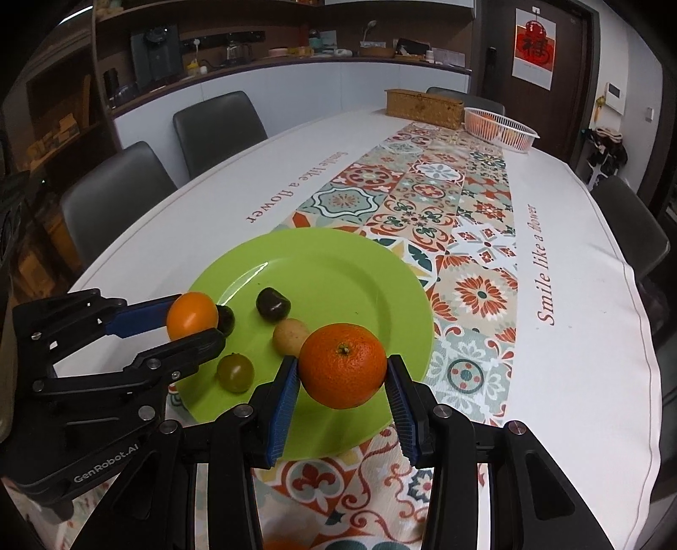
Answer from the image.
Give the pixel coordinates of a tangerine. (343, 366)
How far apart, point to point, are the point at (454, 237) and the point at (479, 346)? 147 mm
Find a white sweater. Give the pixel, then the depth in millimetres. No white sweater in this image
